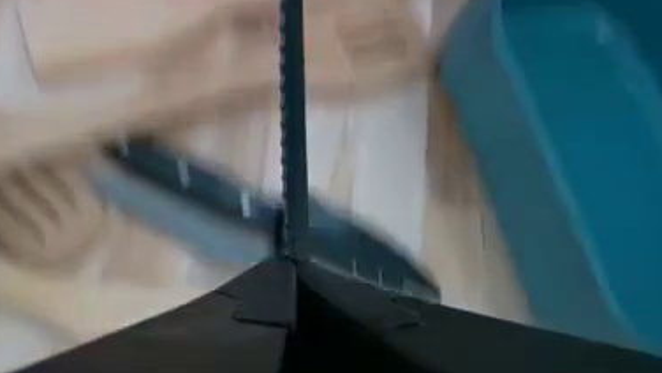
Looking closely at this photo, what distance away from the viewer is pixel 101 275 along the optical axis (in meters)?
0.278

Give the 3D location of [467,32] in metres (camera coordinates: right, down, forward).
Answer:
(0.075, -0.087, 0.337)

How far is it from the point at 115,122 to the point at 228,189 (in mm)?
74

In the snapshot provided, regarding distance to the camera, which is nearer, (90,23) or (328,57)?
(90,23)

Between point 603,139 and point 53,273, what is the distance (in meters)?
0.352

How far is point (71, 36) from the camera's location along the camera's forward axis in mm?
311

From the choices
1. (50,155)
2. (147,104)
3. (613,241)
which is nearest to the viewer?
(50,155)

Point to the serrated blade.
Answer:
(293,212)

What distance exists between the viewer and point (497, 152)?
13.33 inches

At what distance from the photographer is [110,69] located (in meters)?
0.313

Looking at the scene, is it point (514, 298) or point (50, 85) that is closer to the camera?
point (50, 85)

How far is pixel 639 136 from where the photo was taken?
0.416 m

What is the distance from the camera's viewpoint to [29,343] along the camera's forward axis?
256 millimetres

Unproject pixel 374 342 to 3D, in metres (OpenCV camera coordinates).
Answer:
(0.004, 0.017, 0.062)

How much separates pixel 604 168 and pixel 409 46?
14.9 centimetres

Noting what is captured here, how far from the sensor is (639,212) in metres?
0.396

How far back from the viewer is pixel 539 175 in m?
0.305

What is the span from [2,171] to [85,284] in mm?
74
